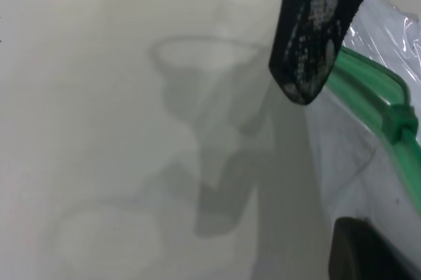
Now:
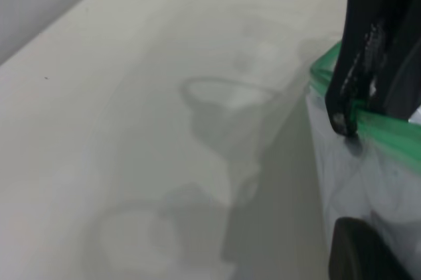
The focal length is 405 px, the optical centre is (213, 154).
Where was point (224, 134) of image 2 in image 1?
[200, 100]
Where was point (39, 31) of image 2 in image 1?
out of view
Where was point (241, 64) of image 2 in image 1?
[215, 16]
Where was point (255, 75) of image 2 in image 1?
[232, 29]
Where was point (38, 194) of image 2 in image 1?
out of view
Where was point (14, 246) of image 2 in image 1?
out of view
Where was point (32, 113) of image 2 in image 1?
out of view
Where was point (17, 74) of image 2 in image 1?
out of view
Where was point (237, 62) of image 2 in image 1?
[211, 14]
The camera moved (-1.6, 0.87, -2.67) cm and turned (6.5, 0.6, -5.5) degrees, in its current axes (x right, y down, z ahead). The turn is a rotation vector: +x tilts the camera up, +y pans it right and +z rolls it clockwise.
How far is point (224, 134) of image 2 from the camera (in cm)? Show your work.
Match in image 1: (200, 100)
Lens distortion: small
Without the rotation = (200, 100) rotated by (-6.5, -0.6, 5.5) degrees = (199, 145)
Shift in x = 199 − 224 = -25 px
Pixels from centre = 199 − 213 = -14 px
Depth = (focal length × move right − pixels from centre × move ahead) ÷ shift = (405 × (-1.6) − (-14) × (-2.67)) ÷ (-25) = (-648 − 37.38) ÷ (-25) = -685.38 ÷ (-25) = 27.4 cm
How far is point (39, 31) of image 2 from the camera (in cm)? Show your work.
Match in image 1: out of view, so can't triangulate
Depth by eye ≈ 33.5 cm
